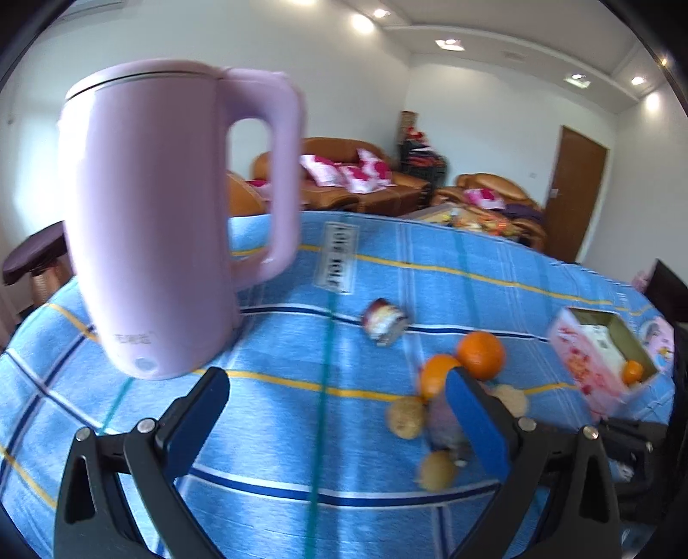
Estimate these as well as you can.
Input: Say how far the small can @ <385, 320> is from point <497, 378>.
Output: 4.8 inches
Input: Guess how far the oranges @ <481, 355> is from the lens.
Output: 7.3 inches
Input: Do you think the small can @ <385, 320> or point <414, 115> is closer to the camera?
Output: the small can @ <385, 320>
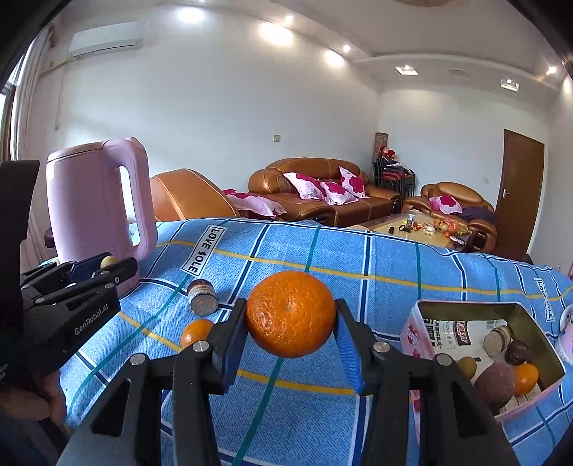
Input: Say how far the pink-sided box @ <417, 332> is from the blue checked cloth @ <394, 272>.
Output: 4.4 inches
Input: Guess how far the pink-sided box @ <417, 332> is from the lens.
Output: 6.6 inches
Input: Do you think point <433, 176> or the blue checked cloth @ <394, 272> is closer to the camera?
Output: the blue checked cloth @ <394, 272>
